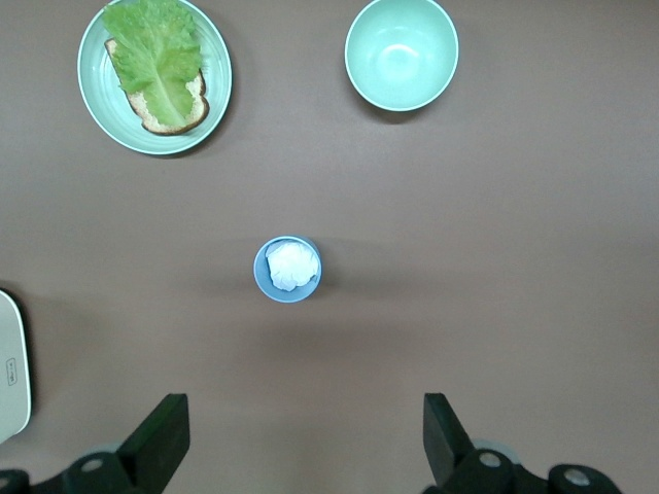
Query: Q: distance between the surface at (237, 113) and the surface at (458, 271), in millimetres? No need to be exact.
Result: 377mm
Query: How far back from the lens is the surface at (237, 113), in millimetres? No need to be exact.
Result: 539mm
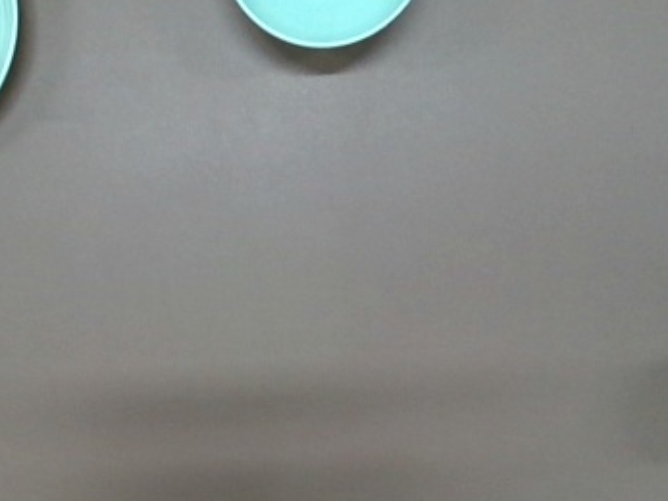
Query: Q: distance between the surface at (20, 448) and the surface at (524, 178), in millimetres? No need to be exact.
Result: 433mm
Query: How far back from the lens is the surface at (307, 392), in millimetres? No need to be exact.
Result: 563mm
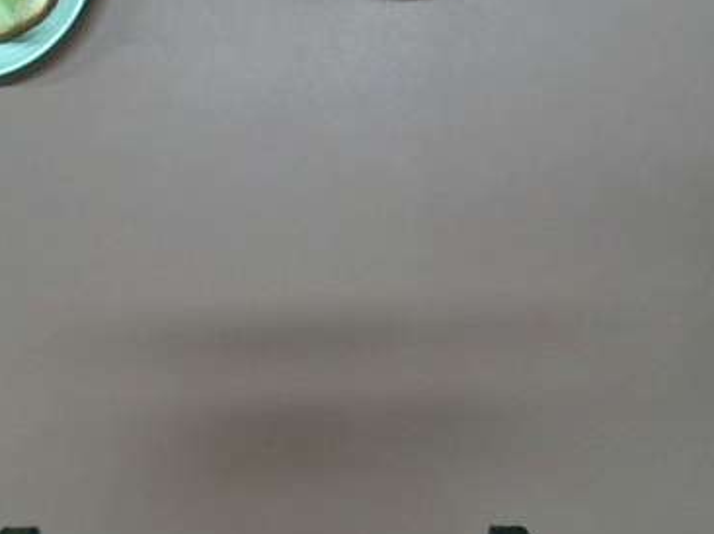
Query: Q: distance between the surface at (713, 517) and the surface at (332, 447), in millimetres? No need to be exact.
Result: 299mm
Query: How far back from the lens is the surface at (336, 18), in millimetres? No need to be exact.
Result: 533mm
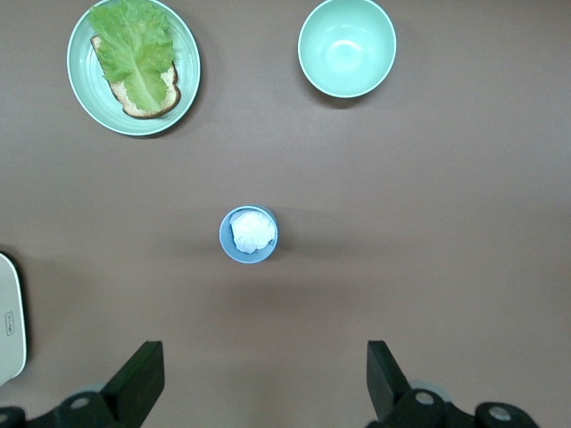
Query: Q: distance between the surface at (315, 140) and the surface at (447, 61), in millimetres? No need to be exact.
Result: 233mm
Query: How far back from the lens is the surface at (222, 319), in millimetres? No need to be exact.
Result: 596mm
